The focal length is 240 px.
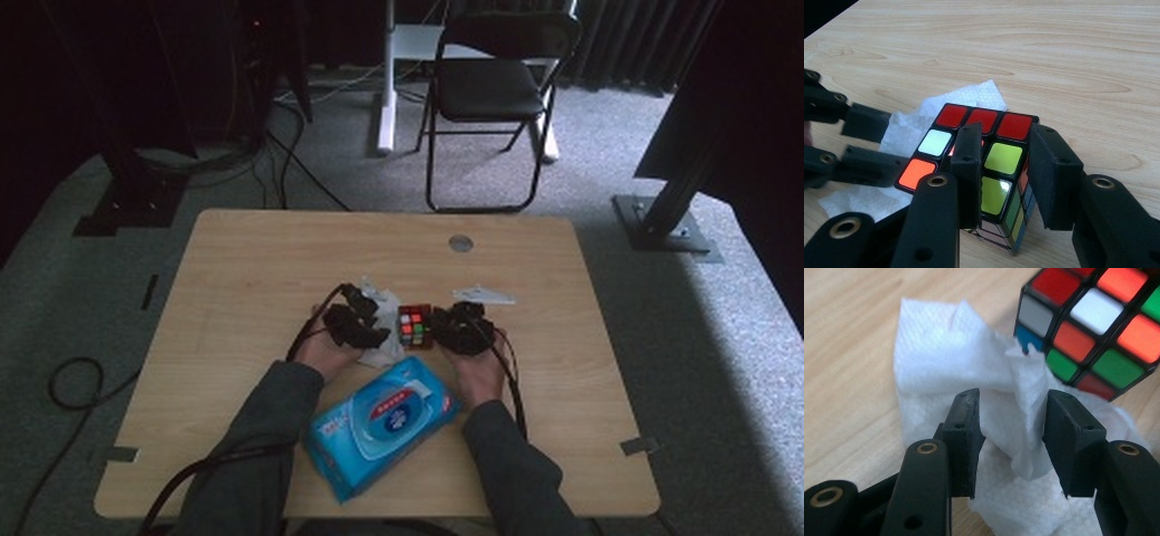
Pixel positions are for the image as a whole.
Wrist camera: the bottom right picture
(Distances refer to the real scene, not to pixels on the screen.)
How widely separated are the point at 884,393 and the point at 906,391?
0.96 inches

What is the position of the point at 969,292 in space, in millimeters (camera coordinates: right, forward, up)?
(-8, 160, 73)

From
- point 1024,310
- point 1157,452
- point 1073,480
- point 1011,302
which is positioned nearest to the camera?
point 1073,480

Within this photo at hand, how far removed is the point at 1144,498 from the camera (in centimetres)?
4.8

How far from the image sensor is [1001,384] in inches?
4.05

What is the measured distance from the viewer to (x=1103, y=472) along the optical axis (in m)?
0.065

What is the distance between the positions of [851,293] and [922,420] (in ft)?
0.357

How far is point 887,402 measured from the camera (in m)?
0.136

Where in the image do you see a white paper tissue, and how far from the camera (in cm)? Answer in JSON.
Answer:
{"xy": [939, 356], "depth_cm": 12.6}

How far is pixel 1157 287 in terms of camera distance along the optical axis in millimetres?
89

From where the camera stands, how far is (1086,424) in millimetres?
69

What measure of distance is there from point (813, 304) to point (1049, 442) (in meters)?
0.171

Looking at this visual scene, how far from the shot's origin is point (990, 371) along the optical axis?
0.350 ft

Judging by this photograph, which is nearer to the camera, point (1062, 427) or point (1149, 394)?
point (1062, 427)

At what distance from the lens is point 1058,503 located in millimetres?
103

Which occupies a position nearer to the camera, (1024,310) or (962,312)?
(1024,310)

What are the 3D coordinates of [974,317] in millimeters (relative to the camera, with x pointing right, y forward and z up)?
(-4, 138, 48)

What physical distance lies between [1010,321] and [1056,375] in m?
0.060
